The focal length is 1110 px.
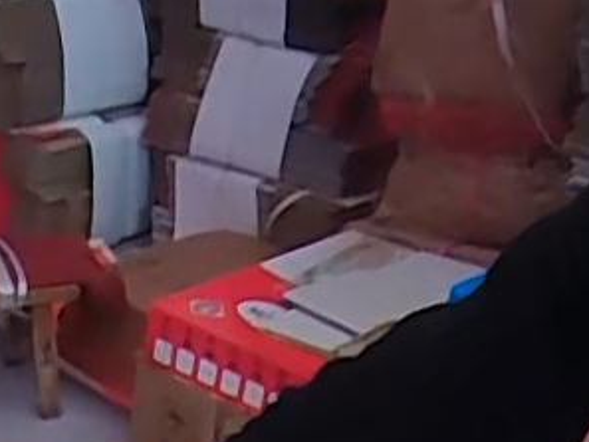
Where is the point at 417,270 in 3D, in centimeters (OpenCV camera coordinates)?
(16.5, 6.7, 150.9)

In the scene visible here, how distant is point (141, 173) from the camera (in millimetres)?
2150

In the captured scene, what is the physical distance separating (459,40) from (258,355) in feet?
1.732

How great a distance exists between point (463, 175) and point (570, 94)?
177 millimetres

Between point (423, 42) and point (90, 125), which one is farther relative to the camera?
point (90, 125)

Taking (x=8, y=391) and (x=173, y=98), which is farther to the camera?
(x=173, y=98)

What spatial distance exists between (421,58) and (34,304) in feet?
2.017

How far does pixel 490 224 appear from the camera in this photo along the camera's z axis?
1.591m

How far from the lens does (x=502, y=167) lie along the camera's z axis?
1.564 m

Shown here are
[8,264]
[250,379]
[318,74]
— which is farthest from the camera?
[318,74]

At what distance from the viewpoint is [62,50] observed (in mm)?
1886

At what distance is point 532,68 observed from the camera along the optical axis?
150.0cm

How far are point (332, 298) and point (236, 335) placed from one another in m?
0.170

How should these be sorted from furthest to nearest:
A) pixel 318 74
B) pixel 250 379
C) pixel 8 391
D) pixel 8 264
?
pixel 318 74, pixel 8 391, pixel 8 264, pixel 250 379

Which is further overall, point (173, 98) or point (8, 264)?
point (173, 98)

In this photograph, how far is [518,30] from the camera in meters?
1.484

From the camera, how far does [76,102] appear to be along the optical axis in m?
1.974

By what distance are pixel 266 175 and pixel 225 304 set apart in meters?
0.639

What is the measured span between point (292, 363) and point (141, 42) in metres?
1.050

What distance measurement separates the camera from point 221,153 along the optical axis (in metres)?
1.911

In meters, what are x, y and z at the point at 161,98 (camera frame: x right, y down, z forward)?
(-0.231, -0.213, 1.923)

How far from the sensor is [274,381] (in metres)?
1.192

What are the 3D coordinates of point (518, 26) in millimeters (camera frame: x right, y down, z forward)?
(293, -254, 1483)
